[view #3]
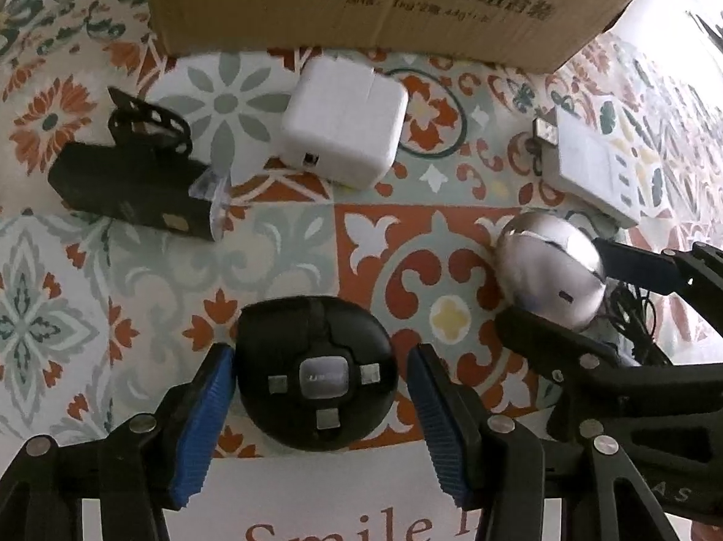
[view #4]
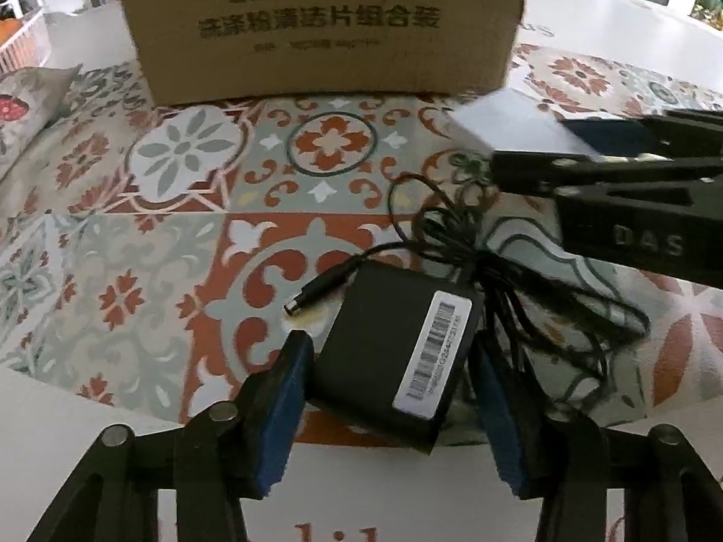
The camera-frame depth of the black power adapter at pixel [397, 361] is 10.5cm.
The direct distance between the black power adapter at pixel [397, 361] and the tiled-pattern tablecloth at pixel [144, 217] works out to 15.3cm.
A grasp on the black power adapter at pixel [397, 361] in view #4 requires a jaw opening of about 4.1cm.
